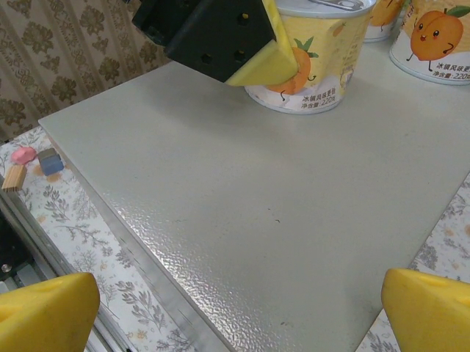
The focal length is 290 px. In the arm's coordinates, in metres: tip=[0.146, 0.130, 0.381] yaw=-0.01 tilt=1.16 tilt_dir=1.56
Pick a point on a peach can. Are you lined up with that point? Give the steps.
Peach can: at (384, 16)
Spot straight below the gripper: (240, 306)
Gap right in the image ≈ 0.126 m
Gap up in the image ≈ 0.224 m
Image right, in the arm's axes = (cos(yaw), sin(yaw)) = (cos(-0.01), sin(-0.01)) = (1.000, -0.010)
Image up, in the arm's axes = (-sin(yaw), cos(yaw)) = (0.010, 1.000)
Move = gap right × image right + gap up × image up = 0.126 × (1.000, -0.010) + 0.224 × (0.010, 1.000) = (0.128, 0.223) m
Target = tip + move = (0.146, 0.130) + (0.128, 0.223) = (0.274, 0.353) m
Length of the move = √(0.128² + 0.223²) = 0.257 m
Lined up (within 0.02 m)? 0.257 ≥ 0.02, so no
